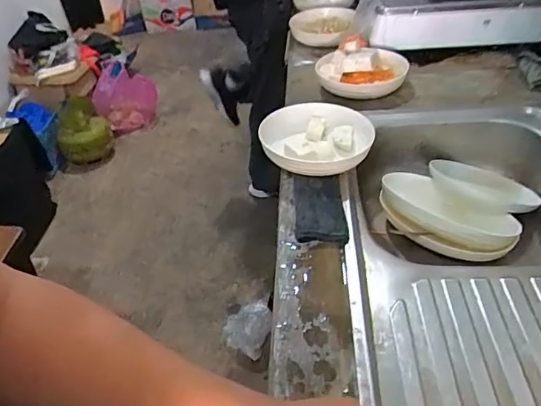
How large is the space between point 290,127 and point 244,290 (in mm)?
914

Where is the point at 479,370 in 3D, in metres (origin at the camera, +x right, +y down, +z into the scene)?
(0.223, 0.178, 0.511)

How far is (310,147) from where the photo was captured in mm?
802

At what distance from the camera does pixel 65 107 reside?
231.0 cm

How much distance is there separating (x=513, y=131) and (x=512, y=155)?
0.050 m

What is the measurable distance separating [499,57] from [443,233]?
0.551 metres

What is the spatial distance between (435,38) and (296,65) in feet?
1.060

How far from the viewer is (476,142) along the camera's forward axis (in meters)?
0.902

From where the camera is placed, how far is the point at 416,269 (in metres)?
0.627

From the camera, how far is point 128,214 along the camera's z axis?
2138 mm

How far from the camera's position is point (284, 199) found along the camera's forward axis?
750 mm

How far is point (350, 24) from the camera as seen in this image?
3.707 feet

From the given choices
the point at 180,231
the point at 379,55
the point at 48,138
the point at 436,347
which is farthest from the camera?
the point at 48,138

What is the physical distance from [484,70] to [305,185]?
0.575 meters

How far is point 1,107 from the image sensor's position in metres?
2.464

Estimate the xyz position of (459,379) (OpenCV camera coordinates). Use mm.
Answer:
(200, 186, 506)

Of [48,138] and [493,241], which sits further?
[48,138]

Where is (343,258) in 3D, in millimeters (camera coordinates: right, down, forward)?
(98, 75, 647)

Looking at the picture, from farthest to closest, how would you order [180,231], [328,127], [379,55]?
[180,231] → [379,55] → [328,127]

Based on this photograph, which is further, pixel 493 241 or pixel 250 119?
pixel 250 119

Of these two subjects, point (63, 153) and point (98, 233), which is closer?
point (98, 233)

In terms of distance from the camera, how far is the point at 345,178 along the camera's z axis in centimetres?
74.4

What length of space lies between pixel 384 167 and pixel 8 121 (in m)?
1.682
